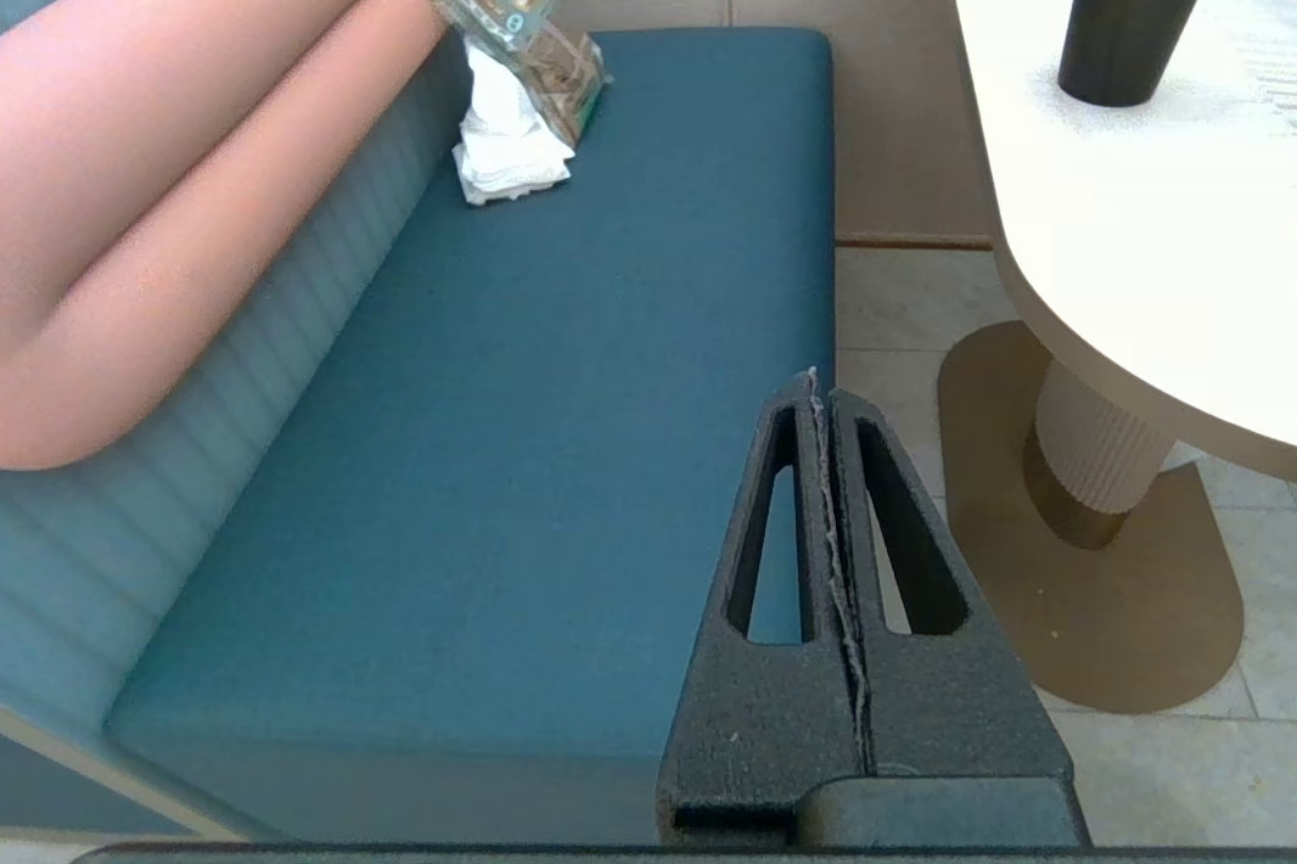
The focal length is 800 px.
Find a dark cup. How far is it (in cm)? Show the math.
Position in the image: (1101, 56)
Edge pixels: (1067, 30), (1172, 51)
Size in the image = √((1172 - 1067)² + (51 - 30)²) = 107 px
Physical size ≈ 6.3 cm
Depth = focal length · physical size / size in the image = 800 · 6.3 / 107 = 47.1 cm
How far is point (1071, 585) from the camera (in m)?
1.117
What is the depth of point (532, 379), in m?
0.741
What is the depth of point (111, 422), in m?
0.512
